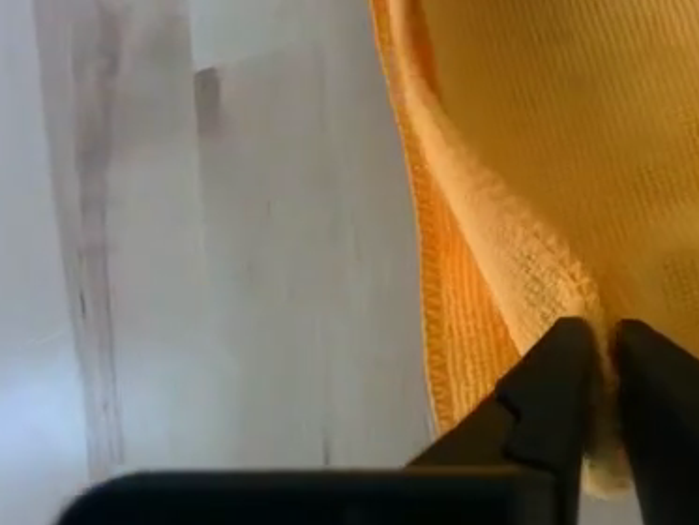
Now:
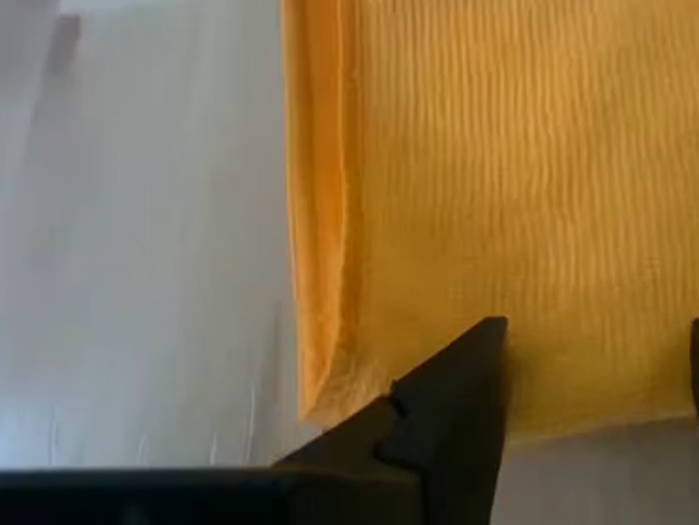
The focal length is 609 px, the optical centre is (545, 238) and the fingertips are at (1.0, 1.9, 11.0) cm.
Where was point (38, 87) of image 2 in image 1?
[198, 141]
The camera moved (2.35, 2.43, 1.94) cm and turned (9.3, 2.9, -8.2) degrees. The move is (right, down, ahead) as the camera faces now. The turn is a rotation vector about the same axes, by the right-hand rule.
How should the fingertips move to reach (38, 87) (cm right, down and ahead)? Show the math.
Match in image 1: (198, 141)
Lens distortion: small
Without the rotation = (198, 141) rotated by (-9.3, -2.9, 8.2) degrees = (174, 188)
Parallax in x = 174 - 38 = 136 px
Pixels from centre = 174 - 545 = -371 px
Depth = (focal length * move right - pixels from centre * move ahead) / parallax = (609 * 2.35 - (-371) * 1.94) / 136 = (1431.15 - (-719.74)) / 136 = 2150.89 / 136 = 15.8 cm
Right of the camera ~ -13.3 cm
Down from the camera ~ -4.0 cm
From the fingertips = (right, down, depth) - fingertips = (-13.3, -4.0, 15.8) - (1.0, 1.9, 11.0) = (-14.3, -5.9, 4.8) cm
Between the fingers? no
